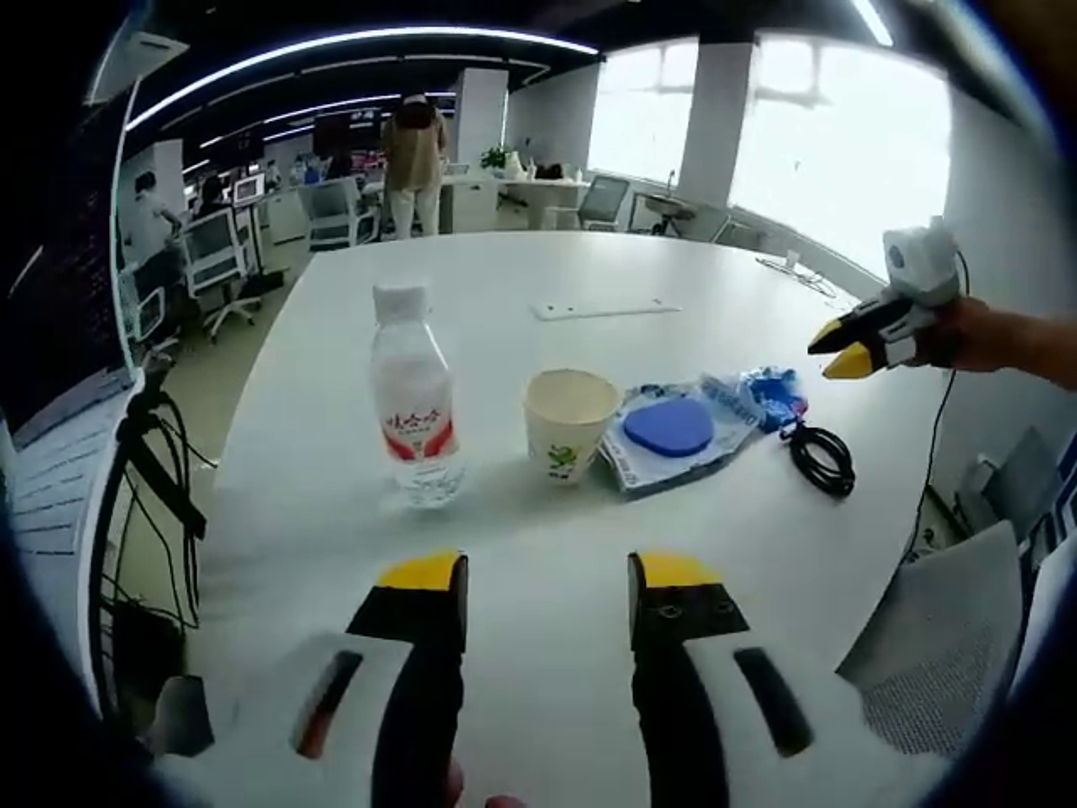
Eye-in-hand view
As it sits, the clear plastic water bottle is 17.1 cm tall.
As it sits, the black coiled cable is 1.6 cm tall.
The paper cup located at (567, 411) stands 7.9 cm high.
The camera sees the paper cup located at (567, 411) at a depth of 29.4 cm.
